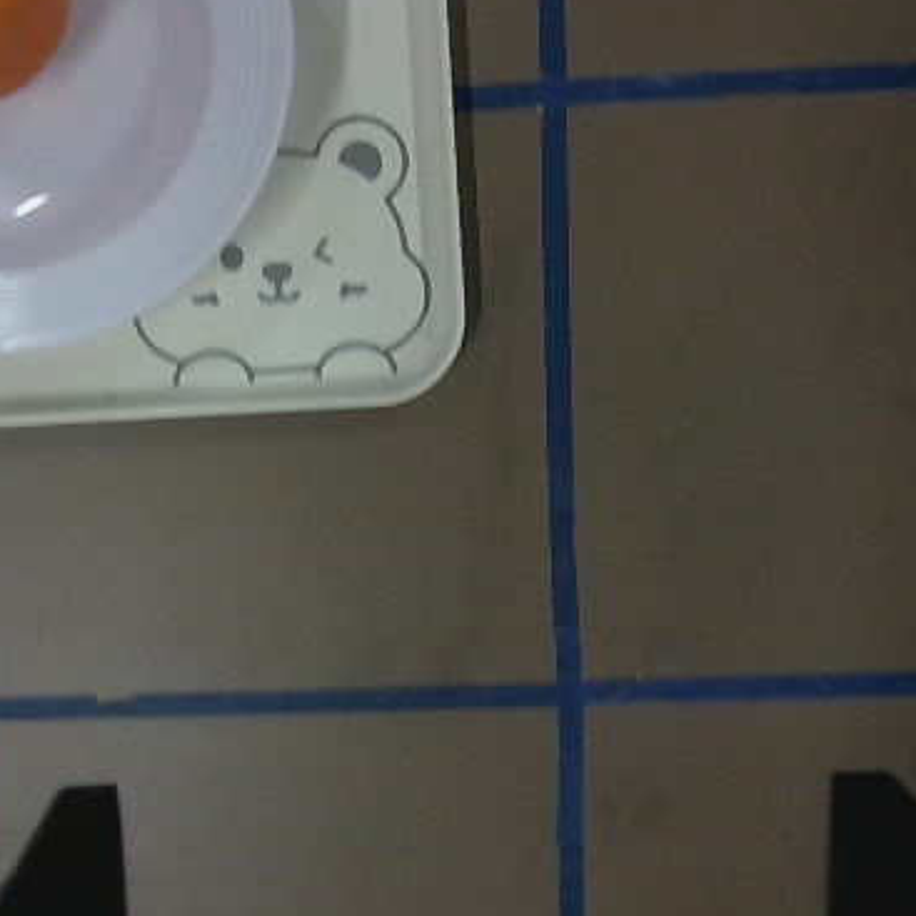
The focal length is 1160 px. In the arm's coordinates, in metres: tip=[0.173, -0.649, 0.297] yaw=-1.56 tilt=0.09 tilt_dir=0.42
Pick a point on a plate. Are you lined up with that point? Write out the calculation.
Plate: at (31, 218)
Spot straight below the gripper: (445, 515)
Error right in the picture ~ -0.156 m
Error up in the picture ~ 0.120 m
Picture right, in the arm's axes = (cos(yaw), sin(yaw)) = (cos(-1.56), sin(-1.56)) = (0.011, -1.000)
Picture up, in the arm's axes = (-sin(yaw), cos(yaw)) = (1.000, 0.011)
Move = error right * picture right + error up * picture up = -0.156 * (0.011, -1.000) + 0.120 * (1.000, 0.011) = (0.118, 0.157) m
New position = tip + move = (0.173, -0.649) + (0.118, 0.157) = (0.291, -0.492) m
Length of the move = sqrt(0.118**2 + 0.157**2) = 0.196 m
Lined up (within 0.02 m)? 0.196 >= 0.02, so no
